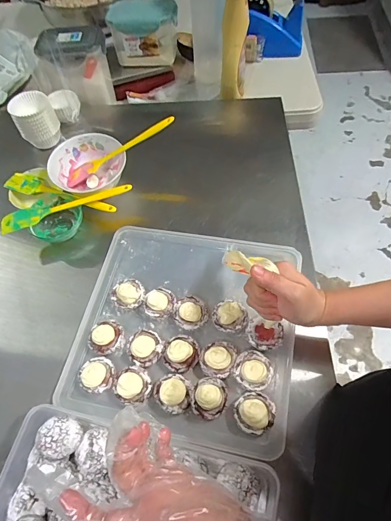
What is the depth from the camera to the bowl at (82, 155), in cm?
58.2
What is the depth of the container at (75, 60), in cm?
68.2
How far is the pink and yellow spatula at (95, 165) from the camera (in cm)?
56.2
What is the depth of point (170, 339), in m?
0.45
